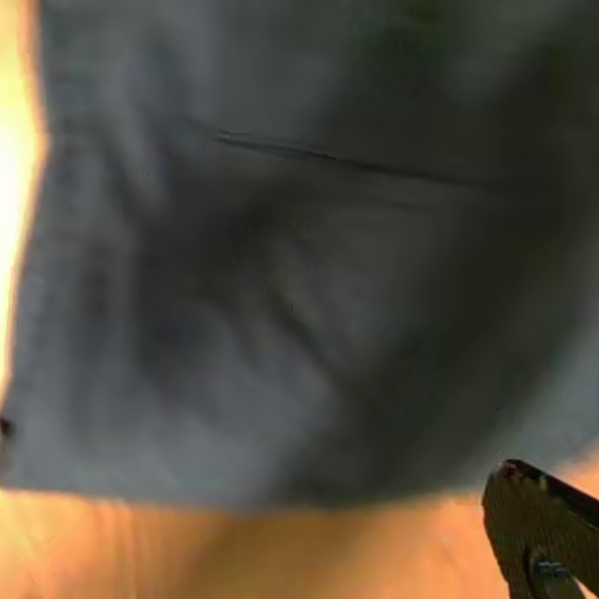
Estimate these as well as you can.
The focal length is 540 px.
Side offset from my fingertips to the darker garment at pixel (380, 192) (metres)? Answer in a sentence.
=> Compared with the fingertips, the darker garment at pixel (380, 192) sits off to the side by 0.066 m to the right.
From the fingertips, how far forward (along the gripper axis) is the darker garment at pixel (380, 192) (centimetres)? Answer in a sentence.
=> The fingertips would draw level with the darker garment at pixel (380, 192) after a forward move of 16.9 cm.
